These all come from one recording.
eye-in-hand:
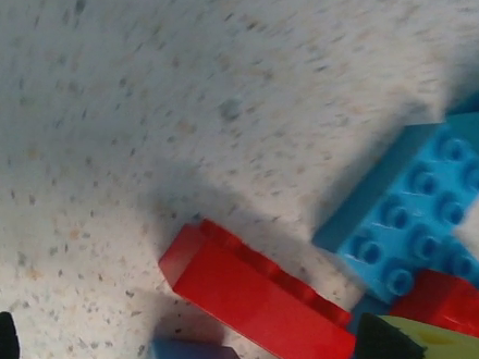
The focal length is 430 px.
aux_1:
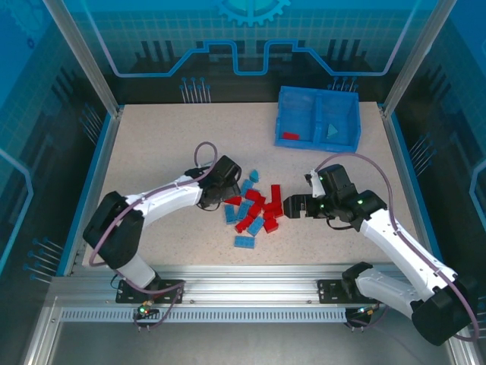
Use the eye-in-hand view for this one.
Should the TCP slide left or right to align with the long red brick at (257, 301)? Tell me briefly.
Confirmed: right.

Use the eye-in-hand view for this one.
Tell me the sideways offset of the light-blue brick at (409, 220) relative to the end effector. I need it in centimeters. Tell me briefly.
7.8 cm to the right or so.

